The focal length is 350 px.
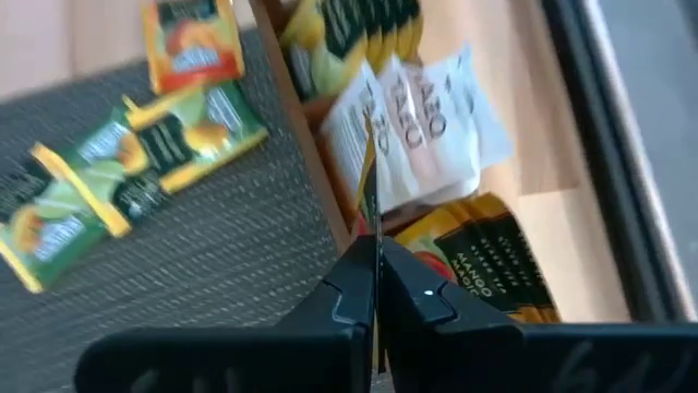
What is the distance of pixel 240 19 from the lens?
26.2 cm

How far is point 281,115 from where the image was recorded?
248 millimetres

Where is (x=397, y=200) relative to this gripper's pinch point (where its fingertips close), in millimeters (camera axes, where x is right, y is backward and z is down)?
(13, -57, -16)

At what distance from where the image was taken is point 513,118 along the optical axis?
24.8 cm

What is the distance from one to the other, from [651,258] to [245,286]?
0.25m

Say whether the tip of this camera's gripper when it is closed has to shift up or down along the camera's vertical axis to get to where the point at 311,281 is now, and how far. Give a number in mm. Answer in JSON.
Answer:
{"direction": "down", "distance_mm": 37}

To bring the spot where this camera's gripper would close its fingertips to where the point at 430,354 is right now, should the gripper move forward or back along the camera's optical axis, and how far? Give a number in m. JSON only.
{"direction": "back", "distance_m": 0.047}

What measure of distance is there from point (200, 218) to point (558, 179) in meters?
0.24

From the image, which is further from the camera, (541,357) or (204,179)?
(204,179)

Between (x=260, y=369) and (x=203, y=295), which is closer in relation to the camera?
(x=260, y=369)

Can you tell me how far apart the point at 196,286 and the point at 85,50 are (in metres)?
0.19

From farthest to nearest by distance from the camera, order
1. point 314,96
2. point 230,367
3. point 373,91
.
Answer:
1. point 314,96
2. point 373,91
3. point 230,367

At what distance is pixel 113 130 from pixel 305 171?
0.13 meters

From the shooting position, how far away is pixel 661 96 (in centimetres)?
24.1

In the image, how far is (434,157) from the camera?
0.550ft

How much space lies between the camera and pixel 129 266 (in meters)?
0.23

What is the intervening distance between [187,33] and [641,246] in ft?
1.10

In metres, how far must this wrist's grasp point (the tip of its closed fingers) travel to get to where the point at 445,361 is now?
0.05

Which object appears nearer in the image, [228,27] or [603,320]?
[603,320]

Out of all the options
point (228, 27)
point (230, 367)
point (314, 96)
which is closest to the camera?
point (230, 367)

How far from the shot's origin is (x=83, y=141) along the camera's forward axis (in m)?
0.24

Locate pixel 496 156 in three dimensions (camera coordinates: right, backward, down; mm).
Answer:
(68, -160, -17)

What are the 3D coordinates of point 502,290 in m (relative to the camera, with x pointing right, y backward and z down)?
(0.067, -0.152, 0.042)

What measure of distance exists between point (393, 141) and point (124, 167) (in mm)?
184

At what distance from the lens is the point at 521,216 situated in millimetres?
234

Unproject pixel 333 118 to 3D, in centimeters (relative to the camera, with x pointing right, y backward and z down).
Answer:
(-0.8, -20.1, -4.3)

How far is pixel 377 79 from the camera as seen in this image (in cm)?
17.8
